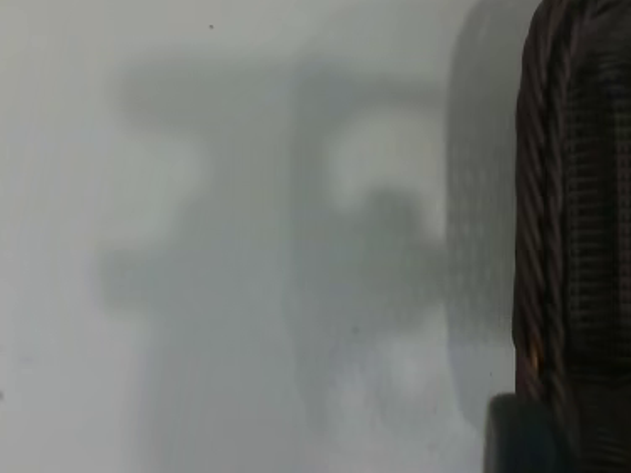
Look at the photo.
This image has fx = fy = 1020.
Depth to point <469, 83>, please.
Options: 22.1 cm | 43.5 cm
43.5 cm
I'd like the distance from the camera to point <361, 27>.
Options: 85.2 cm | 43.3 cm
43.3 cm
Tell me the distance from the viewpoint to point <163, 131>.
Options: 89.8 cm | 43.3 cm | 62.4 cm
43.3 cm
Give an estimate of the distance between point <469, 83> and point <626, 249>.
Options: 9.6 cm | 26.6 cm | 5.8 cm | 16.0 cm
9.6 cm
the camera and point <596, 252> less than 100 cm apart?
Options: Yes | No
Yes
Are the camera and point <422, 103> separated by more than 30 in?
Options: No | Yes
No
